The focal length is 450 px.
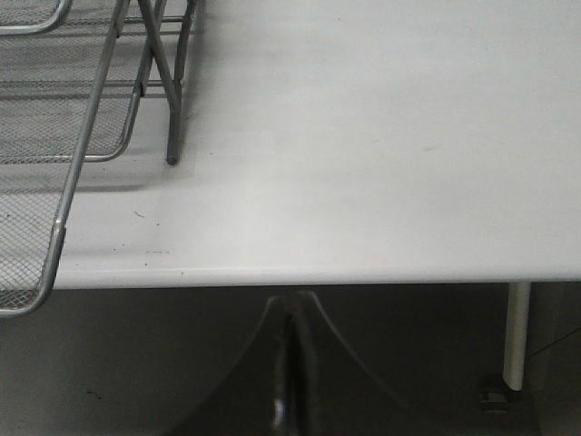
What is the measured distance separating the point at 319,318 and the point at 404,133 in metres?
0.362

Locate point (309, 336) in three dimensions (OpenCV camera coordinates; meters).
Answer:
(0.004, 0.026, 0.089)

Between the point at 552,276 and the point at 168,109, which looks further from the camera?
the point at 168,109

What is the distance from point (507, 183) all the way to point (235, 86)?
0.921 feet

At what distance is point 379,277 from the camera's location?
1.182ft

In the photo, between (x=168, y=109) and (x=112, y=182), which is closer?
(x=112, y=182)

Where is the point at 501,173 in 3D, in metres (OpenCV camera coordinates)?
(0.191, -0.031, 0.403)

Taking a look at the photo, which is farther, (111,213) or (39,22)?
(111,213)

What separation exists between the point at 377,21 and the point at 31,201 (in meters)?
0.409

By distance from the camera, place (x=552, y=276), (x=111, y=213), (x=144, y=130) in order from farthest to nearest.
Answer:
(x=144, y=130)
(x=111, y=213)
(x=552, y=276)

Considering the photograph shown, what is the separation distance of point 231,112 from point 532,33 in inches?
13.39

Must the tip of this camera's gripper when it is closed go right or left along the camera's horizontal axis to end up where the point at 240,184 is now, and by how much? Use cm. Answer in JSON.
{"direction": "left", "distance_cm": 4.7}

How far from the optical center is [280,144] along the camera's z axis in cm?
43.1

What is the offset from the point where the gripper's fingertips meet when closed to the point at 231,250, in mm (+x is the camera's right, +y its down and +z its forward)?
(-50, 4, 259)

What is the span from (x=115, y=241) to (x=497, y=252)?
31.8 cm

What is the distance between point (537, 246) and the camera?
365mm

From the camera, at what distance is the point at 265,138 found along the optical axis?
0.436 metres

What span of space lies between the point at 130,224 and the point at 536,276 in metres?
0.338

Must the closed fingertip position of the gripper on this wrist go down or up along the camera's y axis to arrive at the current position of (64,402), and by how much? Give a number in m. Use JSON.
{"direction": "down", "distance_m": 0.355}

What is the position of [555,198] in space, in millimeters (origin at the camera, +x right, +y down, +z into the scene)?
(229, -8, 387)

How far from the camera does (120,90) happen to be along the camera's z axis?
1.525 feet

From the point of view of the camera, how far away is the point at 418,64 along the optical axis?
477 millimetres

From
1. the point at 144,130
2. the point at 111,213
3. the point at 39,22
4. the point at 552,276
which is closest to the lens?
the point at 39,22

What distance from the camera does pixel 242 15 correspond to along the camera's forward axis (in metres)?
0.530

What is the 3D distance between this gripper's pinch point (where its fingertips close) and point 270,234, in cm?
26.6

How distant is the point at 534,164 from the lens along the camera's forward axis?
405mm

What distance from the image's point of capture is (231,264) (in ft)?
1.211
